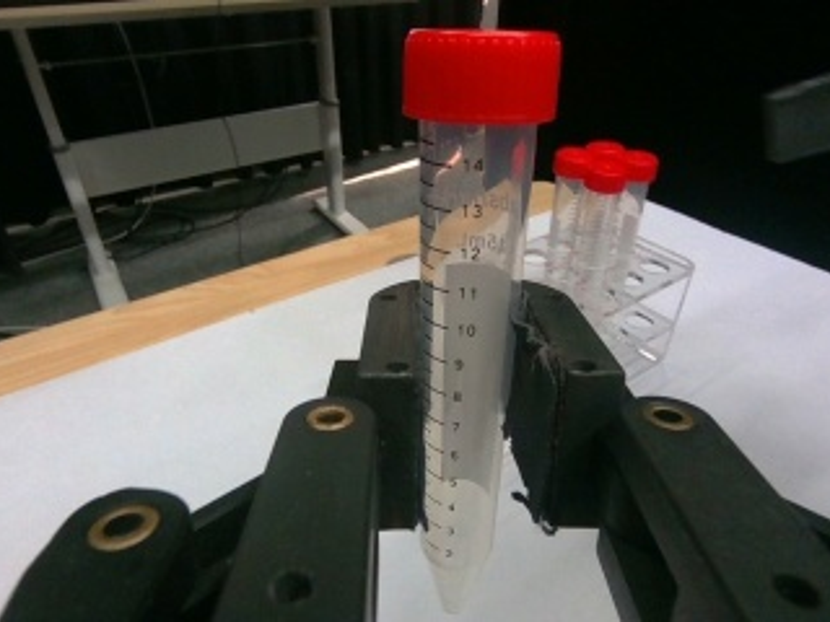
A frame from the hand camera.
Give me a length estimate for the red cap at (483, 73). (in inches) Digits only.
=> 0.7
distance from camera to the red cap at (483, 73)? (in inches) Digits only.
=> 2.5
